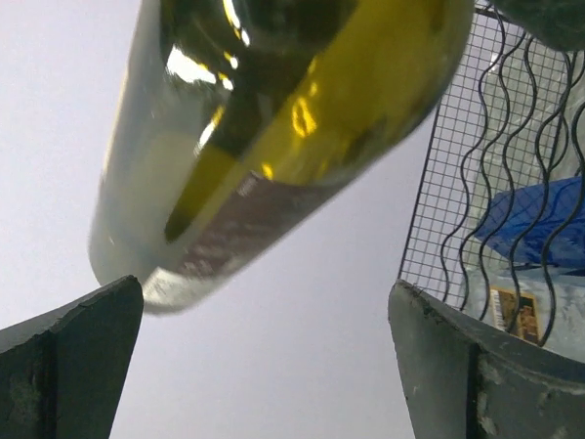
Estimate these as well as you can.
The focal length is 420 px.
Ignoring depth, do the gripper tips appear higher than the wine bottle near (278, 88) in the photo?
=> no
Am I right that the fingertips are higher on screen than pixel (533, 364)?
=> yes
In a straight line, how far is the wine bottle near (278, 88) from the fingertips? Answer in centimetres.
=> 8.3
